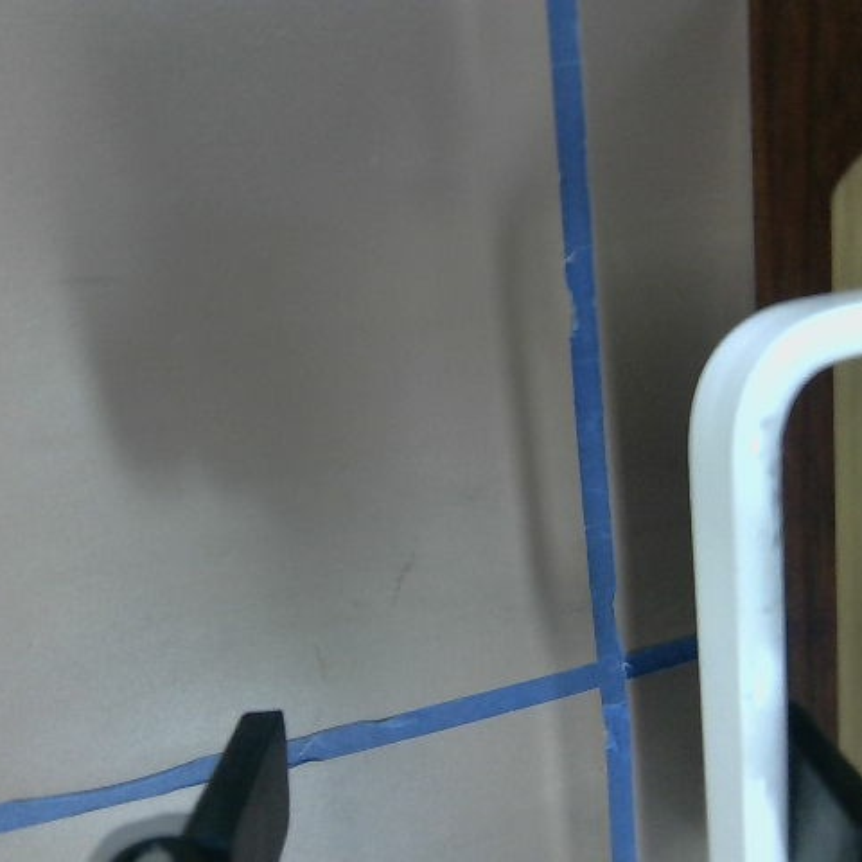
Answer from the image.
1. Estimate the straight-line distance from the gripper tips to the pale bent metal handle @ 733,595. Roughly is fine. Reply in plain English.
Distance from the claw tips to the pale bent metal handle @ 733,595 is estimated at 5 centimeters.
